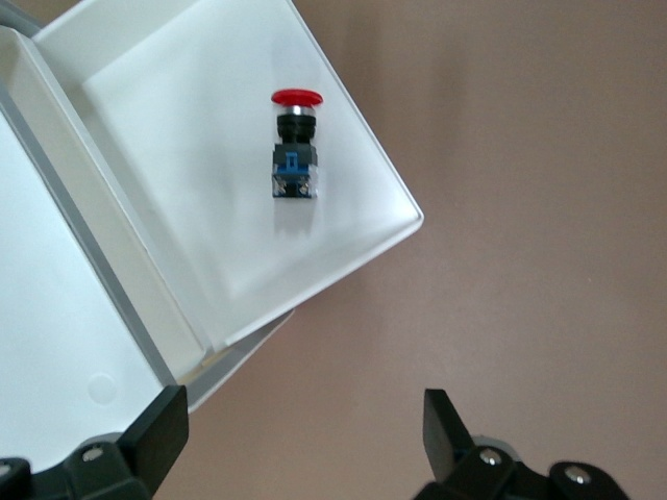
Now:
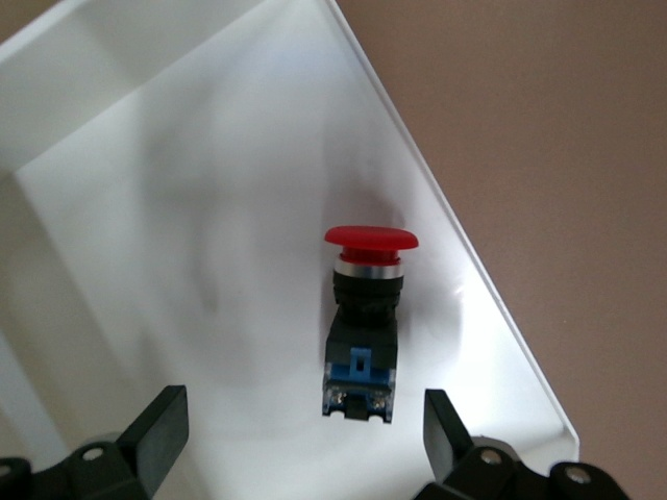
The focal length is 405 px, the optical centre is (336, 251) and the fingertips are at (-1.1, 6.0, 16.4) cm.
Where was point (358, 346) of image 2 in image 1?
[290, 151]
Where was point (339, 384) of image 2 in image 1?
[281, 176]
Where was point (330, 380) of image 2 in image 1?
[276, 174]
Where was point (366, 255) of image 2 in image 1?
[293, 103]
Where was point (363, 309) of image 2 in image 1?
[292, 132]
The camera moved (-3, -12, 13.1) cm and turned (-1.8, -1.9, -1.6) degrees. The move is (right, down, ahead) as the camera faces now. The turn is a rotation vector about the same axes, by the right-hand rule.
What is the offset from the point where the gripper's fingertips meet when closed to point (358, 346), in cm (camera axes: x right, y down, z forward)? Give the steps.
In image 1: (290, 151)
Lens distortion: small
With the camera's turn undone = (290, 151) rotated by (1.8, 1.9, 1.6) degrees = (306, 137)
Shift in y = 137 - 346 = -209 px
Pixels from centre = 137 - 251 = -114 px
Depth = (focal length * move down - pixels from centre * move ahead) / shift = (405 * (-12) - (-114) * 13.1) / (-209) = (-4860 - (-1493.4)) / (-209) = -3366.6 / (-209) = 16.1 cm
Right of the camera = (x - centre x) * depth / focal length = (358 - 336) * 16.1 / 405 = 0.9 cm
Down from the camera = (y - centre y) * depth / focal length = (346 - 251) * 16.1 / 405 = 3.8 cm
Offset = (right, down, depth) - fingertips = (0.9, 3.8, 16.1) - (-1.1, 6.0, 16.4) = (2.0, -2.2, -0.3) cm
If I closed now, would that point be between the fingertips? no
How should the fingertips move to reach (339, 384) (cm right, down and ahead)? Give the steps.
In image 1: (281, 176)
Lens distortion: small
With the camera's turn undone = (281, 176) rotated by (1.8, 1.9, 1.6) degrees = (297, 162)
Shift in y = 162 - 384 = -222 px
Pixels from centre = 162 - 251 = -89 px
Depth = (focal length * move down - pixels from centre * move ahead) / shift = (405 * (-12) - (-89) * 13.1) / (-222) = (-4860 - (-1165.9)) / (-222) = -3694.1 / (-222) = 16.6 cm
Right of the camera = (x - centre x) * depth / focal length = (339 - 336) * 16.6 / 405 = 0.1 cm
Down from the camera = (y - centre y) * depth / focal length = (384 - 251) * 16.6 / 405 = 5.5 cm
Offset = (right, down, depth) - fingertips = (0.1, 5.5, 16.6) - (-1.1, 6.0, 16.4) = (1.2, -0.5, 0.2) cm
If I closed now, would that point be between the fingertips? yes
